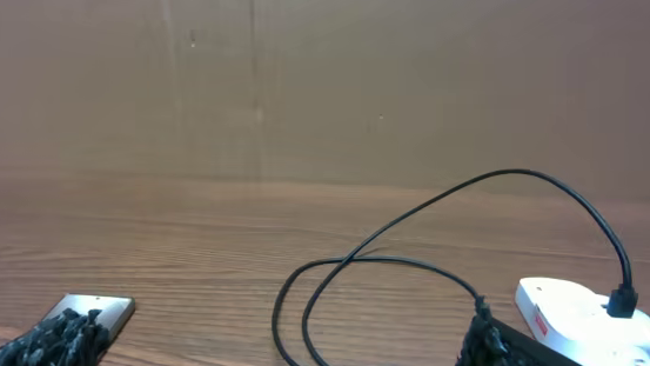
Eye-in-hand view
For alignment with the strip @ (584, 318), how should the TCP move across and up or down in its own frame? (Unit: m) right: 0.219 m / down: 0.126 m
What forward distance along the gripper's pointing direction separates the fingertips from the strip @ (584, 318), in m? about 0.142 m
